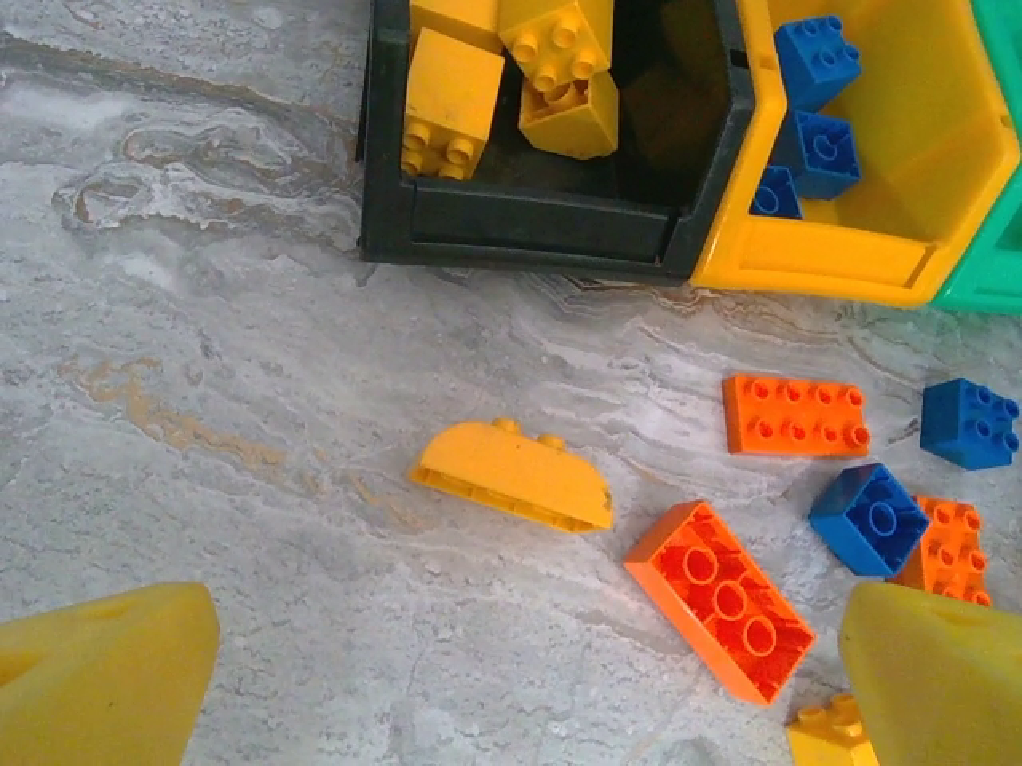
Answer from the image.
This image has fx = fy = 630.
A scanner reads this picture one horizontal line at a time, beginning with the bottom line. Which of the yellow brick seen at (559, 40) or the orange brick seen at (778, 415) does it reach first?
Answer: the orange brick
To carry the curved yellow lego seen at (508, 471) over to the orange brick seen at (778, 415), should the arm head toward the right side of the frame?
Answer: yes
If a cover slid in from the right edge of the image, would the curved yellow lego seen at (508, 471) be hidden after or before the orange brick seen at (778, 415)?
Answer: after
